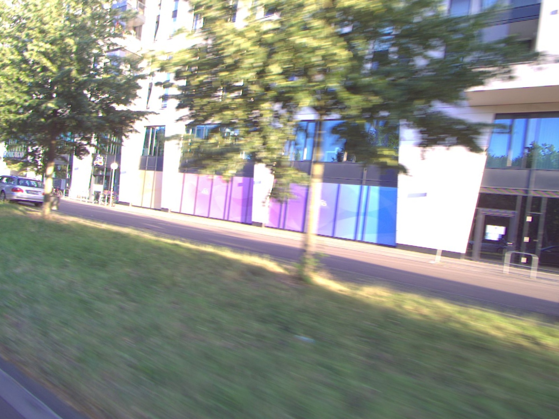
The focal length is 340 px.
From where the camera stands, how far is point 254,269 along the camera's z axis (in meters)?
7.09

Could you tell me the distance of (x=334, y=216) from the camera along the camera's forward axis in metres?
20.4

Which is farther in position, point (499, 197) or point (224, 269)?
point (499, 197)

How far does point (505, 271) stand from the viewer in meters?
13.7

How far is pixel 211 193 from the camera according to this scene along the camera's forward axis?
26.0m

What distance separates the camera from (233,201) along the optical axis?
24.8 m

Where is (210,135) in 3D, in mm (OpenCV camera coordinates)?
(-1416, -1464, 7200)

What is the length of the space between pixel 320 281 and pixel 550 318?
4608mm

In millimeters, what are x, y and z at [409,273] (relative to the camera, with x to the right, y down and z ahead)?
(4085, 1939, 10592)

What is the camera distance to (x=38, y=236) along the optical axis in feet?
28.5

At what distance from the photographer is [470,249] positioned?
16.4m

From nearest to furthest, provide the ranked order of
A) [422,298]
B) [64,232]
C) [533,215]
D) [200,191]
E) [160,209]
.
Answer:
[422,298], [64,232], [533,215], [200,191], [160,209]

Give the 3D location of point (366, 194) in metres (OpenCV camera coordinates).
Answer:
(4.94, -0.82, 19.47)

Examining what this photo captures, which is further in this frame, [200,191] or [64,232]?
[200,191]

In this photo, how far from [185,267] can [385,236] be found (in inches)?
554

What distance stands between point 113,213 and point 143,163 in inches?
361

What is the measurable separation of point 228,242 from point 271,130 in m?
8.24

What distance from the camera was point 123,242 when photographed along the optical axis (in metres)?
9.42

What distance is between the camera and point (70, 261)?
6849 mm

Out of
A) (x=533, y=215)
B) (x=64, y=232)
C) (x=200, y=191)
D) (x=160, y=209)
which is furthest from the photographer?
(x=160, y=209)

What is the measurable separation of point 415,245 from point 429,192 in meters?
2.71

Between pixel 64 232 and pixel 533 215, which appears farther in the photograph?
pixel 533 215

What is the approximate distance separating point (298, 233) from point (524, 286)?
12.9 meters
